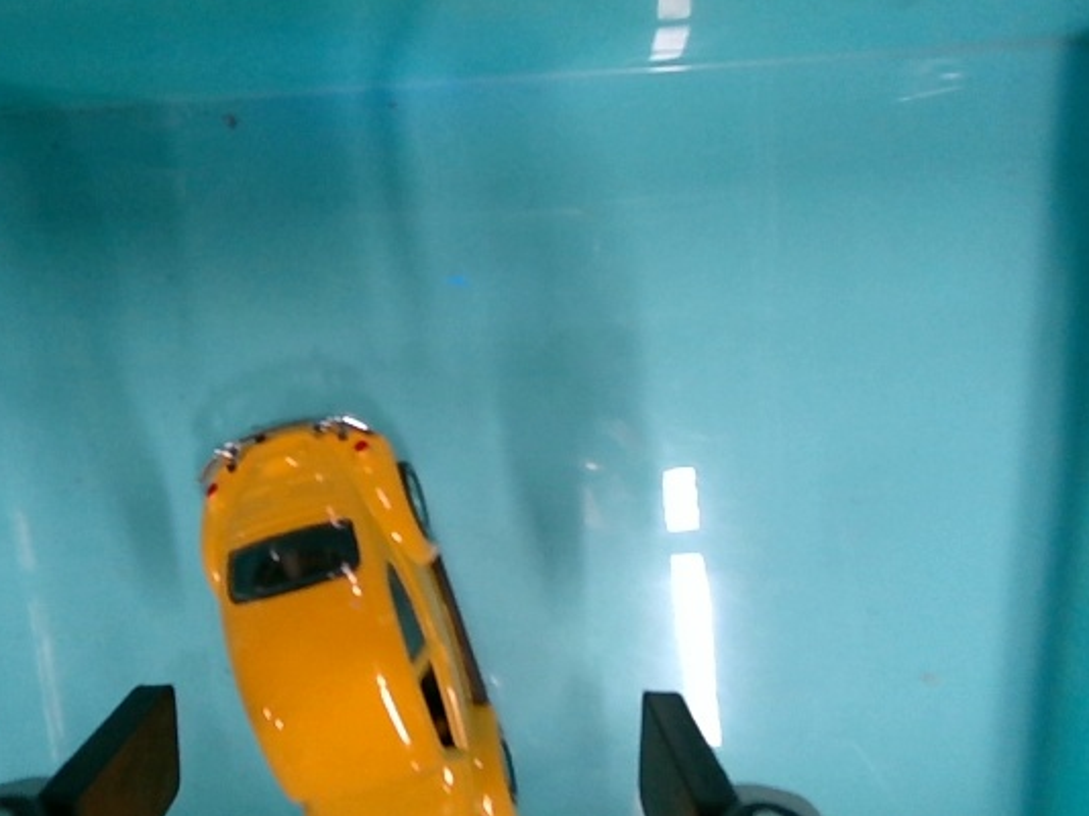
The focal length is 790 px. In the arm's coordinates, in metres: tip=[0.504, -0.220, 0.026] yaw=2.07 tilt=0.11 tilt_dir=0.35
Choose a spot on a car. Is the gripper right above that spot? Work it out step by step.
Car: pixel (351, 643)
Spot straight below the gripper: (415, 708)
Offset right in the image ≈ -0.009 m
Offset up in the image ≈ 0.024 m
Image right, in the arm's axes = (cos(yaw), sin(yaw)) = (cos(2.07), sin(2.07)) = (-0.479, 0.878)
Image up, in the arm's axes = (-sin(yaw), cos(yaw)) = (-0.878, -0.479)
Move = offset right × image right + offset up × image up = -0.009 × (-0.479, 0.878) + 0.024 × (-0.878, -0.479) = (-0.017, -0.019) m
Goal = tip + move = (0.504, -0.220) + (-0.017, -0.019) = (0.487, -0.239) m
Distance to move = √((-0.017)² + (-0.019)²) = 0.025 m
Lined up (within 0.02 m)? 0.025 ≥ 0.02, so no
